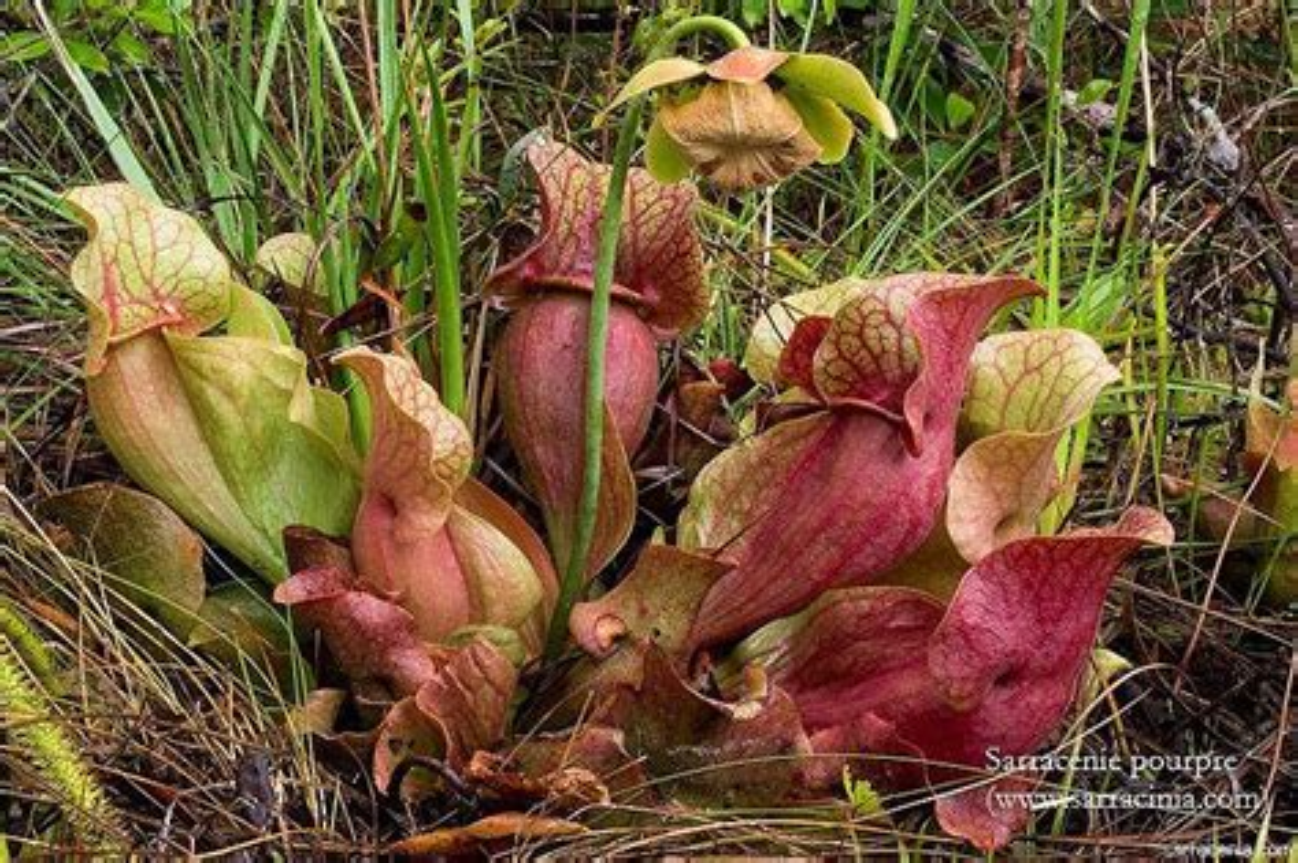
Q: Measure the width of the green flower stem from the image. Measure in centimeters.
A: 0.5 centimetres
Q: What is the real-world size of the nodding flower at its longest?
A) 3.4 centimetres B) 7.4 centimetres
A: B) 7.4 centimetres
